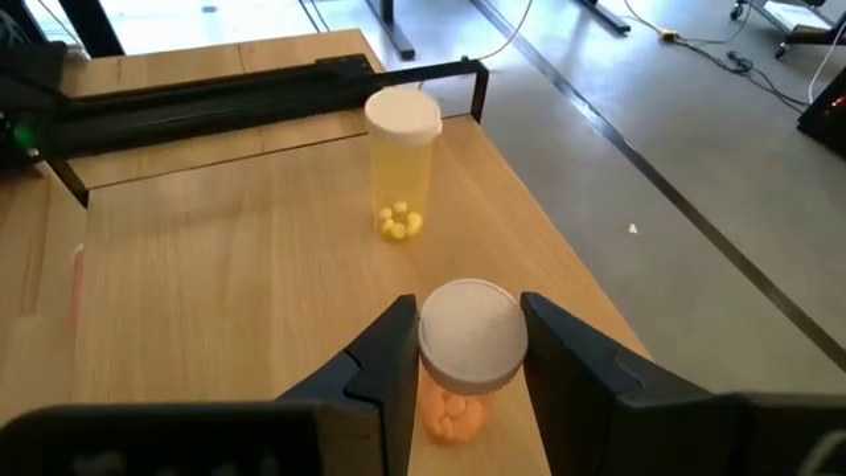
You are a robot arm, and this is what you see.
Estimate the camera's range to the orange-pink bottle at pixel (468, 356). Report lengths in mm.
92 mm
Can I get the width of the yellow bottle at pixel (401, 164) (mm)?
23 mm
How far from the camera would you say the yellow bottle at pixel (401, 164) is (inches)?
6.2 in
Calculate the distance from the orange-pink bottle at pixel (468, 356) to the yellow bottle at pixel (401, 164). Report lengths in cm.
8.6 cm
